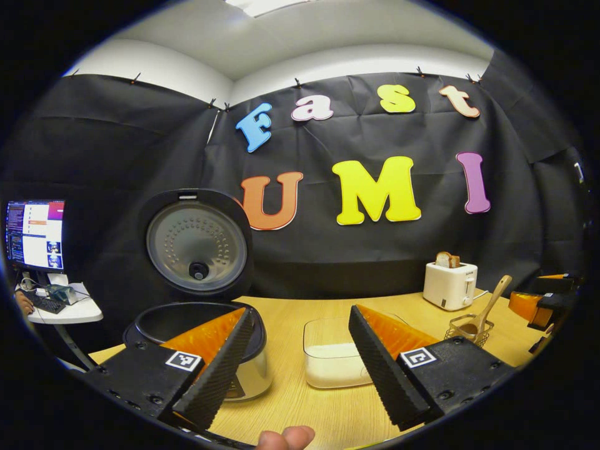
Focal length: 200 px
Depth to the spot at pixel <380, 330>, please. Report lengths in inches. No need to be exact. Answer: The camera is 4 inches from the spot at pixel <380, 330>.
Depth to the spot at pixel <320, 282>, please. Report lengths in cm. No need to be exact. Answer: Somewhere near 73 centimetres.
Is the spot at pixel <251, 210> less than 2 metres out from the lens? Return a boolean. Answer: True
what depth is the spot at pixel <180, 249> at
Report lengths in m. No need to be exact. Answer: Its depth is about 0.31 metres.
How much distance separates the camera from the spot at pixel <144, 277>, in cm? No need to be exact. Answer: Approximately 69 centimetres.
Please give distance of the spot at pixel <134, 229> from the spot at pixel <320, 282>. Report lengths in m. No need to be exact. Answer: I'd say 0.87 metres.
